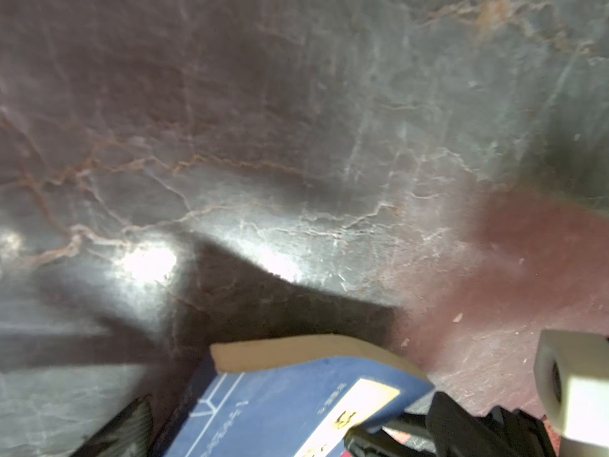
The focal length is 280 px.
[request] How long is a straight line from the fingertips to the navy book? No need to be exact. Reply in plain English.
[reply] The navy book sits 2 cm from the gripper's fingertips.
